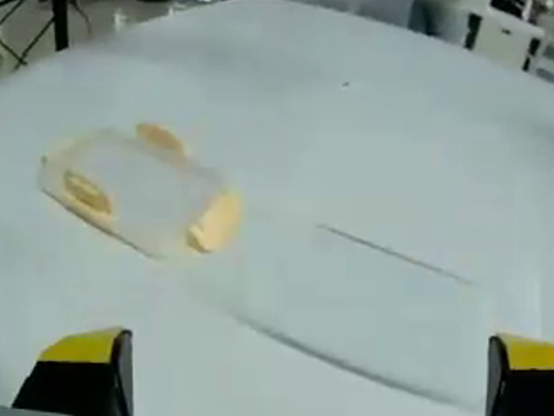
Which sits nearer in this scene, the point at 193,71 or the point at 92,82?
the point at 92,82

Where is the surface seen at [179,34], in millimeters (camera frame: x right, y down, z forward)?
(-199, -340, 672)

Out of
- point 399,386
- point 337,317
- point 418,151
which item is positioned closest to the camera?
point 399,386

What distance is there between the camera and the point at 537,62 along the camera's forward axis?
236.9 centimetres

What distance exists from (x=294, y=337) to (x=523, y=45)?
3232mm

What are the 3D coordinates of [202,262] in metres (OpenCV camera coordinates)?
(-0.053, 0.039, 0.263)

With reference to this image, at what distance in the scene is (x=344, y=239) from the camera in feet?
0.97

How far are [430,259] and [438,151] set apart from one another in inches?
7.44

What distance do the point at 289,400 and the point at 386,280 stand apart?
11.9 centimetres

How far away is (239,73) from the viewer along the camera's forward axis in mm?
533

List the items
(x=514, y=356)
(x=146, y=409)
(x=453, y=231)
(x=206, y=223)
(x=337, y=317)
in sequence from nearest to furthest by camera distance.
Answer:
(x=514, y=356) < (x=146, y=409) < (x=337, y=317) < (x=206, y=223) < (x=453, y=231)

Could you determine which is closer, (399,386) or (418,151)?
(399,386)

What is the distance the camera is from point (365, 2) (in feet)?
4.33

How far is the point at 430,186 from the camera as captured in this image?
36.5 cm

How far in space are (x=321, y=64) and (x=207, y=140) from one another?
0.32 meters

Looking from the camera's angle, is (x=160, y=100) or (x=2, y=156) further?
(x=160, y=100)

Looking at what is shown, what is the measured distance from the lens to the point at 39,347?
19.0 cm

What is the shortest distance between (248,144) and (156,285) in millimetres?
194

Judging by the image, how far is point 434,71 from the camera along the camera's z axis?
68.1 centimetres

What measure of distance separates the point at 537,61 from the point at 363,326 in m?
3.22

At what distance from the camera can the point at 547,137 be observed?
1.719ft

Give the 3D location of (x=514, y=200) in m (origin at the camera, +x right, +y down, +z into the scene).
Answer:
(0.265, -0.003, 0.362)

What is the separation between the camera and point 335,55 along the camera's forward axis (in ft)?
2.16
